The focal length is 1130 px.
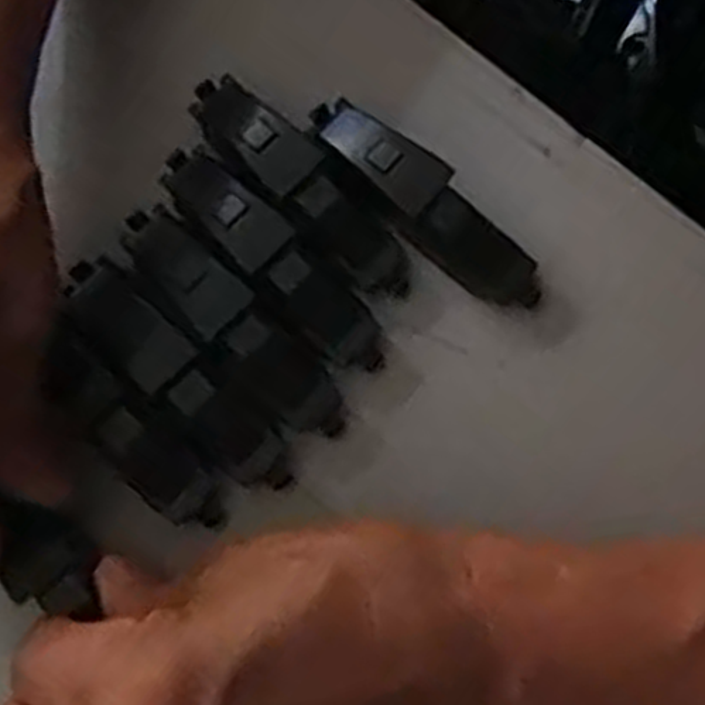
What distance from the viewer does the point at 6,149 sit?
280mm

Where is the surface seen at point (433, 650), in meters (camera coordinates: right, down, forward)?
(0.018, 0.065, 0.251)

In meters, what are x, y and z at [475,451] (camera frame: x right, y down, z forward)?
(0.034, 0.027, 0.314)

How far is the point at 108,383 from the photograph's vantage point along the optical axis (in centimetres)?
30.2

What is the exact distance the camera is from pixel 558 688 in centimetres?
25.7

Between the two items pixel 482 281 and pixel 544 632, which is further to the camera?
pixel 482 281

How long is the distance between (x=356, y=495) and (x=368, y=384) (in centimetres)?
3.0

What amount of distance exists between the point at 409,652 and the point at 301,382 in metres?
0.09

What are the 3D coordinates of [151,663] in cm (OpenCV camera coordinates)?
(-4.0, 6.2, 23.6)

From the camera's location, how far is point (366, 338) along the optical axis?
1.043ft

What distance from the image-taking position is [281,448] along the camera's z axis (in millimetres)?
313

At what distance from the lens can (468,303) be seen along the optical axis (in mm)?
320

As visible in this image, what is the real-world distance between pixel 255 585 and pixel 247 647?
0.02m

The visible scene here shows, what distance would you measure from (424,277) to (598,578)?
0.10 metres

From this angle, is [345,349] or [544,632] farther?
[345,349]

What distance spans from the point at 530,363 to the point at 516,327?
0.01 meters

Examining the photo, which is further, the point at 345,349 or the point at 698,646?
the point at 345,349

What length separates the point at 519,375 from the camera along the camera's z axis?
1.037 ft

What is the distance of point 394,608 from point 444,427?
75mm

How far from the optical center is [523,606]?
25.5 cm

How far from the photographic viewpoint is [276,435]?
0.31 meters
